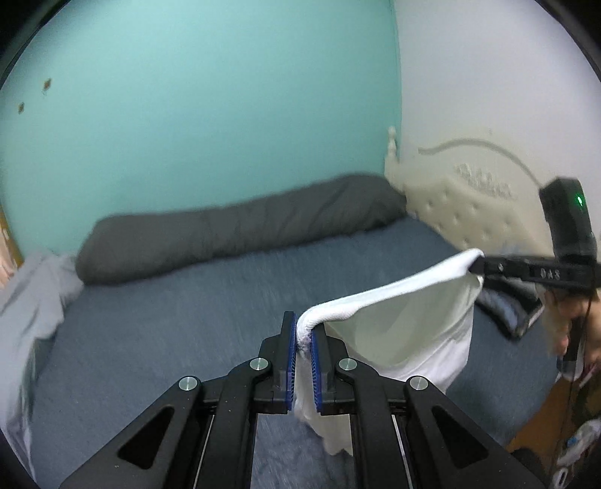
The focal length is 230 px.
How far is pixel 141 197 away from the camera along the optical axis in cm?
96.9

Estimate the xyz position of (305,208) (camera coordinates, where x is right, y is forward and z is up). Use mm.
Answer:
(20, 1088, 219)

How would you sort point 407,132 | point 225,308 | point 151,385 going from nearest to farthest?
point 151,385
point 225,308
point 407,132

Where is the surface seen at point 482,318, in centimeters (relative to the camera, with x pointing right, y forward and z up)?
(63.9, 60.9, -22.5)

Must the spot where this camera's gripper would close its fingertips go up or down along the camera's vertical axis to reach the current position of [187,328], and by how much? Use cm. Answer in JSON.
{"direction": "down", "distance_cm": 19.9}

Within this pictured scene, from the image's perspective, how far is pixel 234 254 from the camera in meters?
0.98

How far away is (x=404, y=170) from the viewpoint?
1.32 m

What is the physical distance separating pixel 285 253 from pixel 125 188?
92.0 centimetres

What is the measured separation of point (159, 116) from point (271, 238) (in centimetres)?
85.0

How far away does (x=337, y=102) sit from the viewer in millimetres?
1083

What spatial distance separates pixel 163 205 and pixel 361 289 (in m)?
1.04

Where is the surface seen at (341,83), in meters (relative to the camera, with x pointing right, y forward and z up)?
(0.225, 1.030, 0.964)

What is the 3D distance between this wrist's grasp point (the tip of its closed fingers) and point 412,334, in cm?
8.5

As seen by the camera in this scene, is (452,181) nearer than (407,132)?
Yes

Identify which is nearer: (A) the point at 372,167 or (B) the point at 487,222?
(B) the point at 487,222

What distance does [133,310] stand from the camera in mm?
677

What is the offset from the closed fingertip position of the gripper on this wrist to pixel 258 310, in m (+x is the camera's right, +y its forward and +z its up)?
(-0.139, 0.597, -0.146)

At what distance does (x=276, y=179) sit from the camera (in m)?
1.19

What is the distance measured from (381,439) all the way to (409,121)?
5.114ft

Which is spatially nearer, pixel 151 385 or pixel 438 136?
pixel 151 385

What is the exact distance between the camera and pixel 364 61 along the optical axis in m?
0.98

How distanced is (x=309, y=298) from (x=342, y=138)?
937 millimetres

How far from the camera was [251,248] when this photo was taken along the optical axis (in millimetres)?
994

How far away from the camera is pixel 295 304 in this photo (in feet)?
2.48

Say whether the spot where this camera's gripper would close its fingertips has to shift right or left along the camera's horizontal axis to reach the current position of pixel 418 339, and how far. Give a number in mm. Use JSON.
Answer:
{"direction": "right", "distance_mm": 88}

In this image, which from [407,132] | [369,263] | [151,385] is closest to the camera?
[151,385]

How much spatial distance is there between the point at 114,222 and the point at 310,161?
106.7cm
